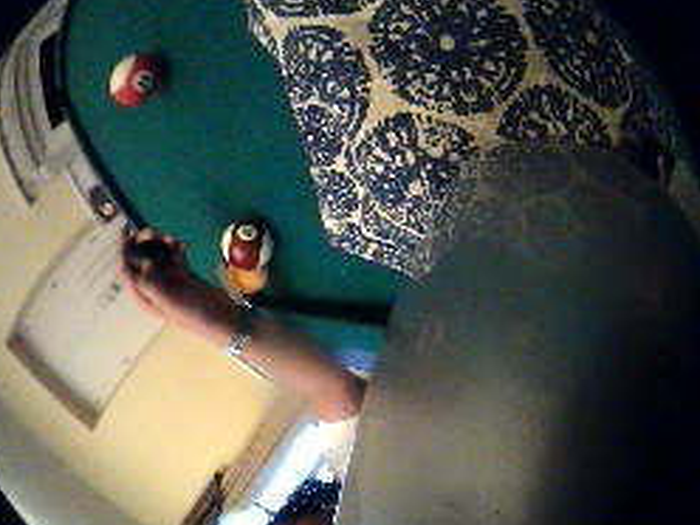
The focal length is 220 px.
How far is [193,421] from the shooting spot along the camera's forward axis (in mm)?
1642

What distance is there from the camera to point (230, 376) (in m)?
2.063

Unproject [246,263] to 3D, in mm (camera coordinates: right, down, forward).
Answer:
(-107, 1, 212)

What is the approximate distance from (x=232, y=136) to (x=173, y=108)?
0.101 m

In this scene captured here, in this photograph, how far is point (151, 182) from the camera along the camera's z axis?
29.3 centimetres

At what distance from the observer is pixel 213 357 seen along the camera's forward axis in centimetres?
207.4

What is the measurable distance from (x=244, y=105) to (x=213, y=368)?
2724 mm

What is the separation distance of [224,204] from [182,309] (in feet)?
0.443

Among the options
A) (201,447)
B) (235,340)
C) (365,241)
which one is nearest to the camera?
(365,241)

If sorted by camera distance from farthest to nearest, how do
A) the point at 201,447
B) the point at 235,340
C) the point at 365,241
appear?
the point at 201,447 → the point at 235,340 → the point at 365,241

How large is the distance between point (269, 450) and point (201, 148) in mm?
2547

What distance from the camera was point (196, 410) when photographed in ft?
5.634

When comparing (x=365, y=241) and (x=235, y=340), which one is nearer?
(x=365, y=241)

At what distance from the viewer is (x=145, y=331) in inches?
70.75

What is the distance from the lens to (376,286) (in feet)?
0.710

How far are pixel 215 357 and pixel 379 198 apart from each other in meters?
2.732

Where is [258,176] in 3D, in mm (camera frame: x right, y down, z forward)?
(-83, -80, 183)

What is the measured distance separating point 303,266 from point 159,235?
0.175m

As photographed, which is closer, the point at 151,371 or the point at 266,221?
the point at 266,221

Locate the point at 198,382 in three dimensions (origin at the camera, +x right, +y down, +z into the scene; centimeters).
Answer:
(-166.9, 133.4, 187.5)

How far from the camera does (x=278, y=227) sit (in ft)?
0.733

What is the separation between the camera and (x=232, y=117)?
145 mm

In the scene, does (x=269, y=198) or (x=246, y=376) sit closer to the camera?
(x=269, y=198)
